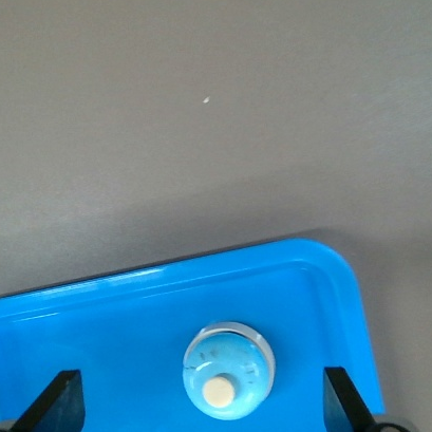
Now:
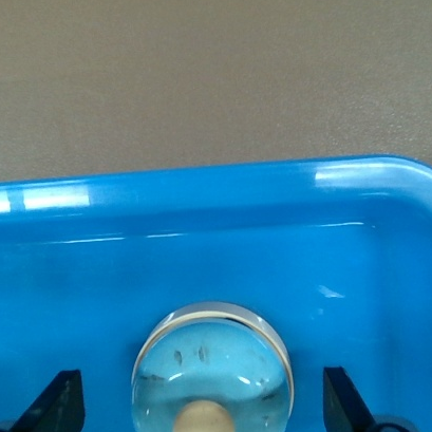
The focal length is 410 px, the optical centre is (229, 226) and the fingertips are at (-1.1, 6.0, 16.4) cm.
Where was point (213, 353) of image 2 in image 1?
[220, 352]
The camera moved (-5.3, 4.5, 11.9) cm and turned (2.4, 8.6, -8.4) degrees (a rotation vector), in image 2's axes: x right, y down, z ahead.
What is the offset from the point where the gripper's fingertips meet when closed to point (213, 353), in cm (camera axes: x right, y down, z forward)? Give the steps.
Same point in image 1: (220, 352)
Lens distortion: small
Without the rotation = (220, 352) rotated by (-2.4, -8.6, 8.4) degrees = (137, 366)
Parallax in x = 137 - 213 = -76 px
Pixels from centre = 137 - 229 = -92 px
Depth = (focal length * move right - pixels from centre * move ahead) / parallax = (410 * (-5.3) - (-92) * 11.9) / (-76) = (-2173 - (-1094.8)) / (-76) = -1078.2 / (-76) = 14.2 cm
Right of the camera = (x - centre x) * depth / focal length = (213 - 229) * 14.2 / 410 = -0.6 cm
Down from the camera = (y - centre y) * depth / focal length = (353 - 226) * 14.2 / 410 = 4.4 cm
From the fingertips = (right, down, depth) - fingertips = (-0.6, 4.4, 14.2) - (-1.1, 6.0, 16.4) = (0.5, -1.6, -2.2) cm
Between the fingers? maybe
